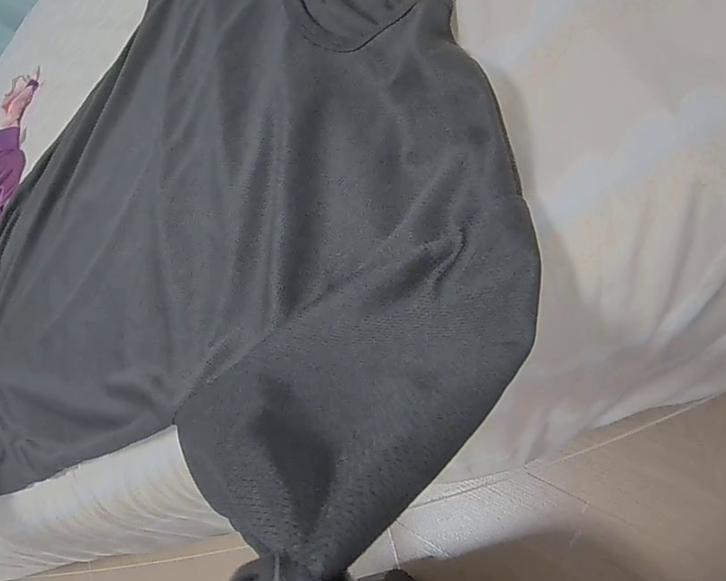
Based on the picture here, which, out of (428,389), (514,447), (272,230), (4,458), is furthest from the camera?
(4,458)

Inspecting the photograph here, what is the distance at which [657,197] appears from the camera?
157 mm

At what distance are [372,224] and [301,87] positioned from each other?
0.105 metres

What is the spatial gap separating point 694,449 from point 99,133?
2.320 feet

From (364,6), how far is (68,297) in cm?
31.5

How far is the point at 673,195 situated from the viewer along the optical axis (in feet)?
0.505

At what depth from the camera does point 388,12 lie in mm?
239

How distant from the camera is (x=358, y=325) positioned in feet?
0.572

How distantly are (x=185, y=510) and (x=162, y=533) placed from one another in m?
0.087

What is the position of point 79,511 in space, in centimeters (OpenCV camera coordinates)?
(-22.1, 17.7, 30.3)

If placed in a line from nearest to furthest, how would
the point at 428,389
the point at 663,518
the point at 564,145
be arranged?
the point at 428,389, the point at 564,145, the point at 663,518

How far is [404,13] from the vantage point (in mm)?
226

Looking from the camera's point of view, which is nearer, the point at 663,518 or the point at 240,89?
the point at 240,89

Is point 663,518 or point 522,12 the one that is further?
point 663,518

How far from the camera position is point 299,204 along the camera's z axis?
228 mm

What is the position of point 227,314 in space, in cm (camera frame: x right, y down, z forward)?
(-7.0, 1.2, 23.6)

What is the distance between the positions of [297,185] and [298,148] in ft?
0.074

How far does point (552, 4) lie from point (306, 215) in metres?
0.152

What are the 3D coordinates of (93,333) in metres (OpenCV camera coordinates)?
(-0.199, 0.031, 0.308)

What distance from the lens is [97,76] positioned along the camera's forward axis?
0.473 meters

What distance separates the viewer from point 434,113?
0.204 meters

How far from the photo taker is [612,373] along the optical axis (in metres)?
0.219

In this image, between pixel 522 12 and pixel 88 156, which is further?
pixel 88 156
